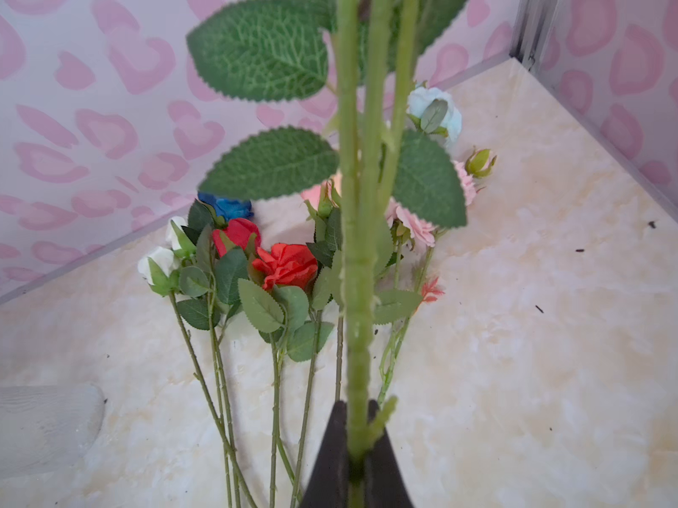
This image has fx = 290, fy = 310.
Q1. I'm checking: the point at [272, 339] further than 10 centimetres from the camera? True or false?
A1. true

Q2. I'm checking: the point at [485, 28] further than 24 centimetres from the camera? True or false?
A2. true

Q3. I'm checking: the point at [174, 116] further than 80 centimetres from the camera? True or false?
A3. false

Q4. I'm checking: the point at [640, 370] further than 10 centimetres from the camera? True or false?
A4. true

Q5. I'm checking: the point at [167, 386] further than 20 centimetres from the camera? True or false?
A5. true

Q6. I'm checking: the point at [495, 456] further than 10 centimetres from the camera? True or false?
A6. true

